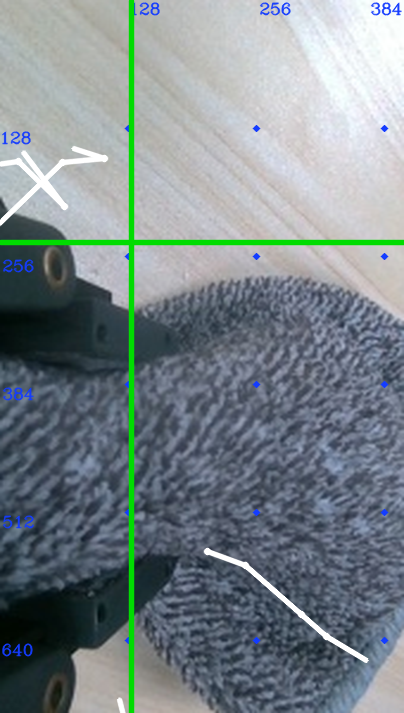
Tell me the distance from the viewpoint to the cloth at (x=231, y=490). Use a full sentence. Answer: As far as I can tell, the cloth at (x=231, y=490) is 8.5 centimetres from the camera.
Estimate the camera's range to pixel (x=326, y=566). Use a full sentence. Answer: As far as I can tell, pixel (x=326, y=566) is 9.8 centimetres from the camera.
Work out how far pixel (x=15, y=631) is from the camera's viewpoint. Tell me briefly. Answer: Along the camera's viewing axis, pixel (x=15, y=631) is 6.7 centimetres out.
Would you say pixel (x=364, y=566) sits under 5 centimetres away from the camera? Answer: No.
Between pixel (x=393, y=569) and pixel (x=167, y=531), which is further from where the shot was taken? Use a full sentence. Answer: Of pixel (x=167, y=531) and pixel (x=393, y=569), the more distant from the viewpoint is pixel (x=393, y=569).
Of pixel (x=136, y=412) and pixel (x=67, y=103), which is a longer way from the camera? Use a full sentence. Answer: Seen from the camera, of pixel (x=136, y=412) and pixel (x=67, y=103) the further one is pixel (x=67, y=103).
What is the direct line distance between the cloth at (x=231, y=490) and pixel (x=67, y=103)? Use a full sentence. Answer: The direct distance between the cloth at (x=231, y=490) and pixel (x=67, y=103) works out to 8.7 centimetres.
